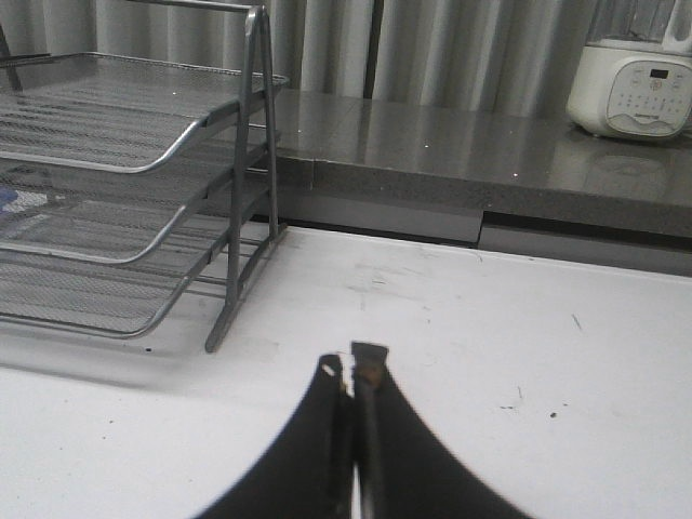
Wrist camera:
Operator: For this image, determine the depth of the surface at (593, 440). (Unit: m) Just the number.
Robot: 0.39
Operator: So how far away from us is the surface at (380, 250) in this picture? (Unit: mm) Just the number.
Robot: 663
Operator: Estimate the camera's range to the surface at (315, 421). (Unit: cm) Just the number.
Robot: 8
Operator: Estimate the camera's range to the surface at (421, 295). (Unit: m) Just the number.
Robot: 0.57
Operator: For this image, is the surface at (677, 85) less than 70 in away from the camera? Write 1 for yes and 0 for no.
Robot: 1
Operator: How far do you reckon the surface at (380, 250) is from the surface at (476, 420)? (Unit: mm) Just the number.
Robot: 299
